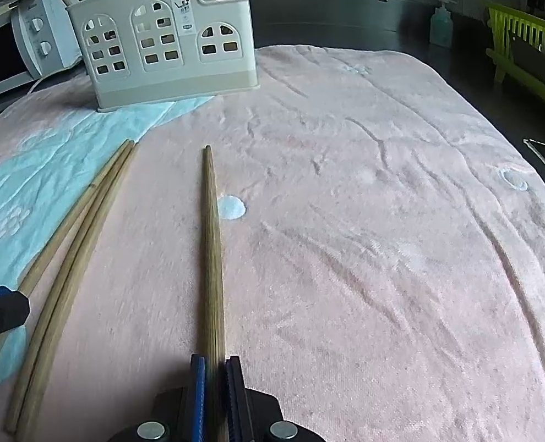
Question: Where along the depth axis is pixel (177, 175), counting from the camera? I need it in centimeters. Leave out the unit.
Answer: 22.8

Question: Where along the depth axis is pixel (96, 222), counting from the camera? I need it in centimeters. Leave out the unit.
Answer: 18.5

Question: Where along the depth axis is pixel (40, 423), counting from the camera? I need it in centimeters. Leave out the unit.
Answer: 9.6

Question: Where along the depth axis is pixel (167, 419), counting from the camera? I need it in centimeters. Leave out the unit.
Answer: 7.3

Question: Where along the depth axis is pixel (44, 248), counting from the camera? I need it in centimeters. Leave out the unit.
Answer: 17.4

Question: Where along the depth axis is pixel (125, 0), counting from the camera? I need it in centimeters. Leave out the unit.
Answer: 27.2

